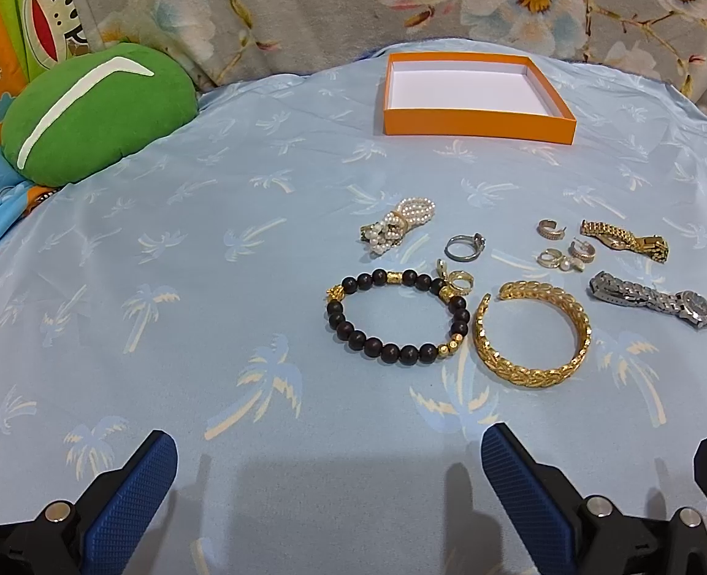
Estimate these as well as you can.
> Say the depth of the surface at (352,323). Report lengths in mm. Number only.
179
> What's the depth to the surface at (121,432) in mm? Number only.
140
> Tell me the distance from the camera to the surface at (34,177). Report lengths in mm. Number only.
418
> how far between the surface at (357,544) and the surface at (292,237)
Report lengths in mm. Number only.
184
